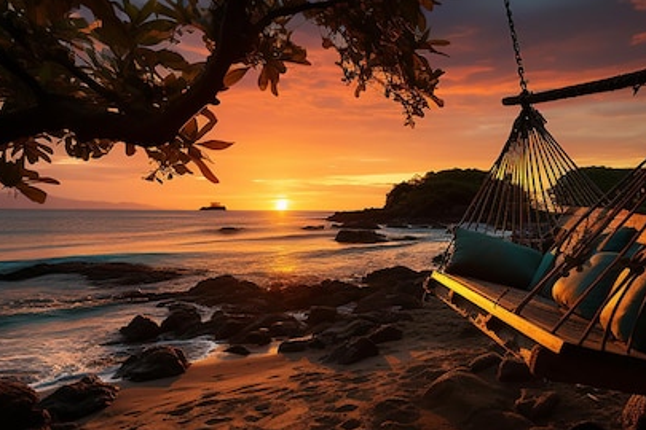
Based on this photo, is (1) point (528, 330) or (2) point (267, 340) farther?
(2) point (267, 340)

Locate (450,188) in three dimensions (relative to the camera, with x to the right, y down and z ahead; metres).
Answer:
(10.91, -2.21, 40.74)

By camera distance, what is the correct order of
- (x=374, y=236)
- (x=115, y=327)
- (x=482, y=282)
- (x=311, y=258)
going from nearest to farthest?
(x=482, y=282) < (x=115, y=327) < (x=311, y=258) < (x=374, y=236)

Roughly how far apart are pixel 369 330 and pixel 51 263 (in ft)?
50.0

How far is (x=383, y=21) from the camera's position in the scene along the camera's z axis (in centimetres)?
206

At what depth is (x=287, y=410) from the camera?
3.31 m

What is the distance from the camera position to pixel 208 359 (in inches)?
207

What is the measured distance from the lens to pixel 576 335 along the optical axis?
1767mm

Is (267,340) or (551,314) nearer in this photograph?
(551,314)

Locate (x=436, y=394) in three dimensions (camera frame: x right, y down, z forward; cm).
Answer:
(73, 115, 305)

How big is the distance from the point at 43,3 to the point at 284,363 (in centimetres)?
382

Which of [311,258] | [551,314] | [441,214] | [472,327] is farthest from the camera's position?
[441,214]

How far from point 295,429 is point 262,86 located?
6.46 ft

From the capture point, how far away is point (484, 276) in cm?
376

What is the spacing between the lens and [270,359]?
496cm

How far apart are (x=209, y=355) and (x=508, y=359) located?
3289 mm

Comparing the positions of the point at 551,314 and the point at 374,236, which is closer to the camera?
the point at 551,314

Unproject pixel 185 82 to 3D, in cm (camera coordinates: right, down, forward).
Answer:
(-55, -55, 211)

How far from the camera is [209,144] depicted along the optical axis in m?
2.09

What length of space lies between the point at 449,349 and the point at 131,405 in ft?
8.85

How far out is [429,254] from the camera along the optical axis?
1631 cm

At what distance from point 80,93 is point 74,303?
938 centimetres

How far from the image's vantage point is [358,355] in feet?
14.4
